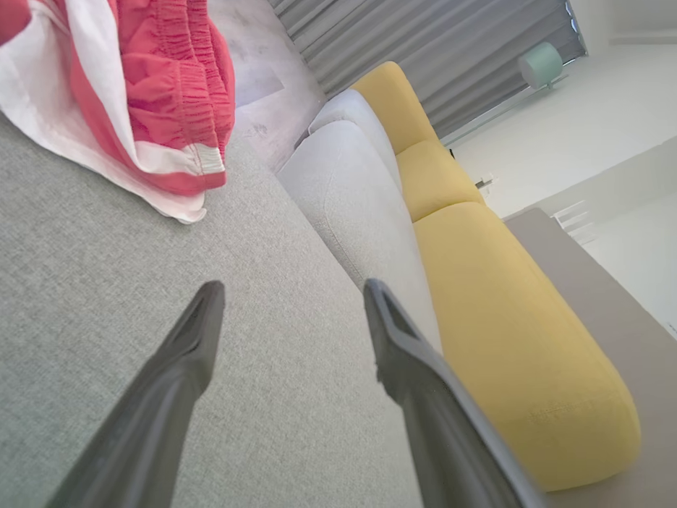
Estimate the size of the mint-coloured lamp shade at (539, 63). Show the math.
True size: about 27.7 cm
Edges: (531, 50), (551, 81)
Apparent size = sqrt((551 - 531)^2 + (81 - 50)^2) = 37 px
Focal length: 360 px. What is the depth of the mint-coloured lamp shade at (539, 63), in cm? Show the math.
Depth = focal length * true size / apparent size = 360 * 27.7 / 37 = 269.5 cm
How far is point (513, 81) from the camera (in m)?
3.10
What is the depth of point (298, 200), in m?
0.71
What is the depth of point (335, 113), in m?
1.67
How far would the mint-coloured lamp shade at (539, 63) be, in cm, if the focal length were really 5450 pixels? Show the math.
Depth = focal length * true size / apparent size = 5450 * 27.7 / 37 = 4080.1 cm
